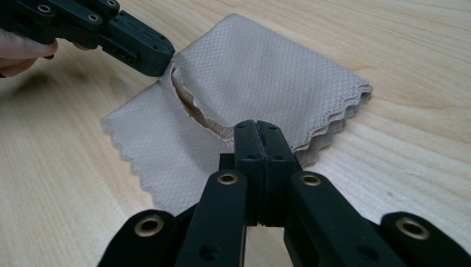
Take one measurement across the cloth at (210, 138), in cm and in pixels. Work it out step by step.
Physical size ≈ 13.3 cm
Edges: (151, 191), (309, 50)
Apparent size = √((309 - 151)² + (191 - 50)²) = 212 px
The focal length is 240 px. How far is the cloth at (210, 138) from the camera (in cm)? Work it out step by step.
Depth = focal length × physical size / apparent size = 240 × 13.3 / 212 = 15.1 cm
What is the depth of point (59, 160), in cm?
16.6
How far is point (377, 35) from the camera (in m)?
0.176
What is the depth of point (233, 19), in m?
0.189
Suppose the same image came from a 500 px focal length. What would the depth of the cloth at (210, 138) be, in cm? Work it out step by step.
Depth = focal length × physical size / apparent size = 500 × 13.3 / 212 = 31.4 cm
